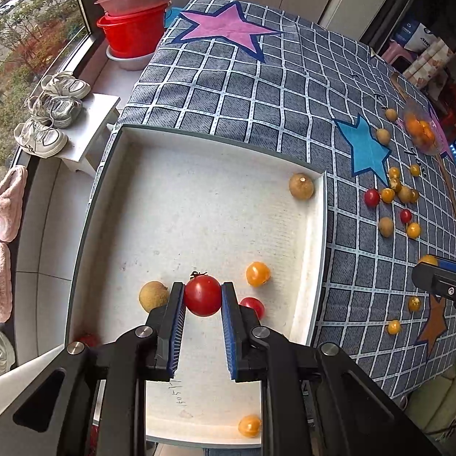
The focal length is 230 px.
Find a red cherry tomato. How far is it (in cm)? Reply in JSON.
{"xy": [202, 296], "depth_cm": 10.6}
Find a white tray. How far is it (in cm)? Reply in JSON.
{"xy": [128, 186], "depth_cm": 21.1}
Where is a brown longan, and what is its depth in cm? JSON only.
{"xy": [153, 295], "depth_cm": 17.0}
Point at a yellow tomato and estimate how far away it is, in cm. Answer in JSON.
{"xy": [258, 274], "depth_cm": 18.8}
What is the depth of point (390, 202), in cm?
22.9
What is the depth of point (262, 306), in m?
0.184
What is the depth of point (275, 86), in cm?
25.6
